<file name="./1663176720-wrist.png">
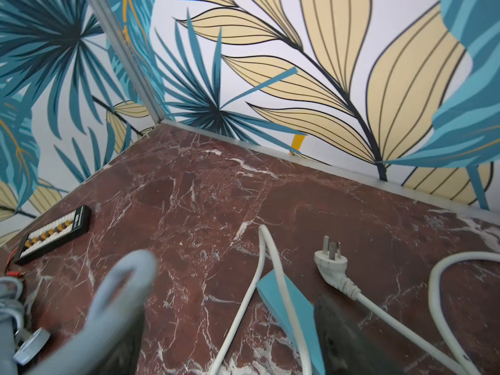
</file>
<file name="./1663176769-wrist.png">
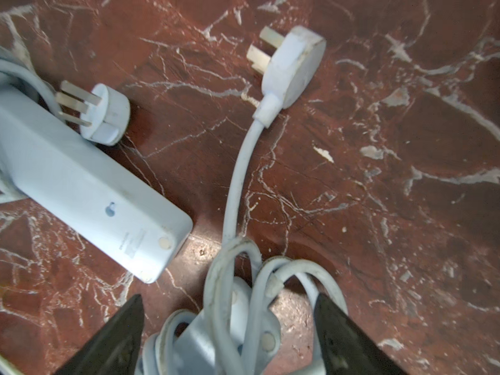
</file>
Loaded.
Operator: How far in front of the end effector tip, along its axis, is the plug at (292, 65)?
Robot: 2.2 in
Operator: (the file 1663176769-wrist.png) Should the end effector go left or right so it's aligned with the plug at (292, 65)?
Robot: Right
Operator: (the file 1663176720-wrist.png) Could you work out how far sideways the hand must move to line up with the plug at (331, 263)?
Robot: 4.6 in to the right
